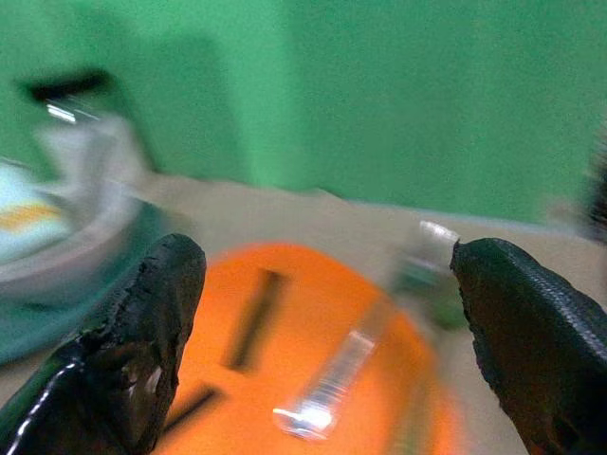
the depth at the spot at [34, 183]? Tell me briefly.
The distance from the camera to the spot at [34, 183] is 301 mm.

Is the spot at [137, 289] more remote from the camera than the fork @ [341, 365]?
no

What is the depth value of the spot at [591, 29]? Tell me briefly.
Looking through the camera, the spot at [591, 29] is about 236 mm away.

depth of the spot at [340, 251]
Tell me briefly.
The spot at [340, 251] lies at roughly 338 mm from the camera.

how far away is the fork @ [341, 365] from the spot at [131, 374]
Tell me briefly.
The distance of the spot at [131, 374] from the fork @ [341, 365] is about 189 mm.

Find the depth of the spot at [258, 127]. Tell me briefly.
The spot at [258, 127] appears at a camera distance of 423 mm.

At what distance from the camera does the spot at [17, 366] appear? Tell me briefly.
Relative to the camera, the spot at [17, 366] sits at a depth of 262 mm.

what depth is the spot at [131, 374] at
Tell me briefly.
The spot at [131, 374] has a depth from the camera of 63 mm.

